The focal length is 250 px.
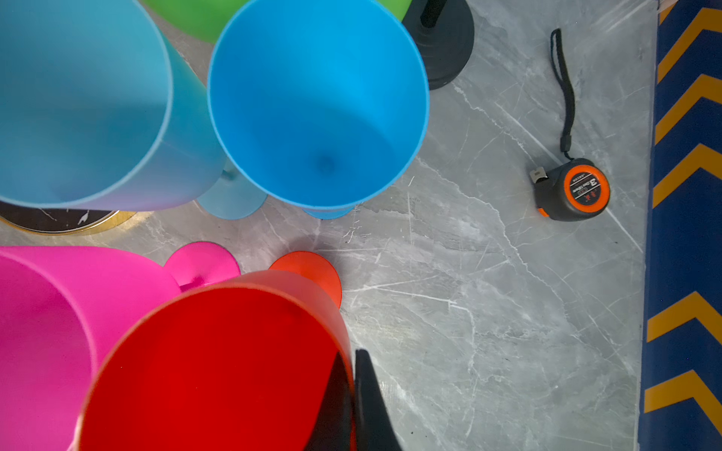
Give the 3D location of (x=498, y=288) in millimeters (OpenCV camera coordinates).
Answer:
(156, 71, 270)

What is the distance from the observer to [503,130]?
0.921ft

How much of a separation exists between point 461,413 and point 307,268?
213mm

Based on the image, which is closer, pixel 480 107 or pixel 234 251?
pixel 234 251

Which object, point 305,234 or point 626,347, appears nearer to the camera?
point 305,234

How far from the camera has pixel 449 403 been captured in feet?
0.851

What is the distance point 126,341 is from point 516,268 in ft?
1.035

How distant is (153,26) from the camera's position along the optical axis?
0.092m

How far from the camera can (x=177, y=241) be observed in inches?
9.68

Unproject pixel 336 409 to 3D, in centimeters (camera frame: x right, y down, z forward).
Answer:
(-0.4, 4.7, 6.6)

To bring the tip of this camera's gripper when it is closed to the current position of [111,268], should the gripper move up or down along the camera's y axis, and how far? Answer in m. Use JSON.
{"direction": "up", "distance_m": 0.029}

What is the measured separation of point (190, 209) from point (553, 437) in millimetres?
435

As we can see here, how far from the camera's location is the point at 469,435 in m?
0.259

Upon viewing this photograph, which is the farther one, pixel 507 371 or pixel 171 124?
pixel 507 371

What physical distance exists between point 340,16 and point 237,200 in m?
0.189

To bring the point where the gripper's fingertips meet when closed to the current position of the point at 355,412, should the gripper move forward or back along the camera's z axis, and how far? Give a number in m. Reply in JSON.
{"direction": "back", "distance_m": 0.025}

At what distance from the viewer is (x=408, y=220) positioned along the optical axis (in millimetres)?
266

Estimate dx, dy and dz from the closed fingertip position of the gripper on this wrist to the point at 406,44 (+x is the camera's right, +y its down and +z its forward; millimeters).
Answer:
(23, -117, 8)

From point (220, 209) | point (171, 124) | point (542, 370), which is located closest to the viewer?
point (171, 124)

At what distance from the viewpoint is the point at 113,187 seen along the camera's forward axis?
0.088 meters

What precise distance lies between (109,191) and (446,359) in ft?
0.955

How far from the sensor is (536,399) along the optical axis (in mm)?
268

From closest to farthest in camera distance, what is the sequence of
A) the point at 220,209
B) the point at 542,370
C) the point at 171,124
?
the point at 171,124 → the point at 220,209 → the point at 542,370

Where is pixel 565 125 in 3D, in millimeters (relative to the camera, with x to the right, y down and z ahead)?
(241, -98, 286)

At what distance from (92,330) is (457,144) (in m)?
0.299

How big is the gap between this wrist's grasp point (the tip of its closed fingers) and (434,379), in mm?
213

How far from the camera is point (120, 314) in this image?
0.333 feet
